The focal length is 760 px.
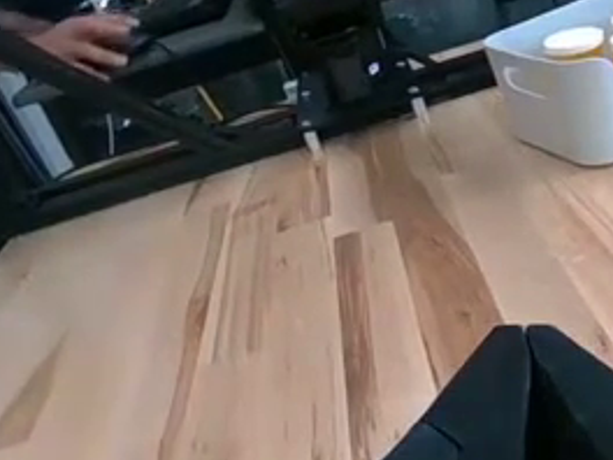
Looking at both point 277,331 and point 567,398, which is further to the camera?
point 277,331

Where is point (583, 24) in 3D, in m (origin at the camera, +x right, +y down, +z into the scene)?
(0.228, -0.171, 0.589)

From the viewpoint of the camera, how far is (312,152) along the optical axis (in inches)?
28.37

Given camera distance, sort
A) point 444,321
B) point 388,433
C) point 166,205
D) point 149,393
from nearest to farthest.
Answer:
point 388,433 < point 444,321 < point 149,393 < point 166,205

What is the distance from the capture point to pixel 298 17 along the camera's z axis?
0.693 metres

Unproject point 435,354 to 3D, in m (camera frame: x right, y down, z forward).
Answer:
(0.067, 0.064, 0.383)

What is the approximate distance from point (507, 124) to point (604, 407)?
583 millimetres

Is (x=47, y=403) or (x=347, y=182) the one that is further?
(x=347, y=182)

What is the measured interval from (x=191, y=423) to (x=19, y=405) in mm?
136

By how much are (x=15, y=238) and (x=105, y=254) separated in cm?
16.3

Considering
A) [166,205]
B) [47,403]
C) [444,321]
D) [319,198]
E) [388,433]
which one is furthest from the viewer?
[166,205]

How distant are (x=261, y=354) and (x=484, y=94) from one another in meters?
0.389

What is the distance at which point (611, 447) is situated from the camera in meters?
0.064

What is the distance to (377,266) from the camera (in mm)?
487

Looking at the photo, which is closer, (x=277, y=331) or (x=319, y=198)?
(x=277, y=331)

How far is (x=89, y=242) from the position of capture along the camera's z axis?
70.8 centimetres

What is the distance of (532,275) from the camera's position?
1.360ft

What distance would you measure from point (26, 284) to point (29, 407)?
0.664ft

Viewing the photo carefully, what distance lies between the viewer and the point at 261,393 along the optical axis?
40.9 centimetres

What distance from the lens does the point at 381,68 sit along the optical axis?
2.420ft

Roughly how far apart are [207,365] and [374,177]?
0.771ft

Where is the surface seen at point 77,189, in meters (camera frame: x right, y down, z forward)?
(-0.221, -0.041, 0.812)

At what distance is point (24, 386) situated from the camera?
0.508 metres
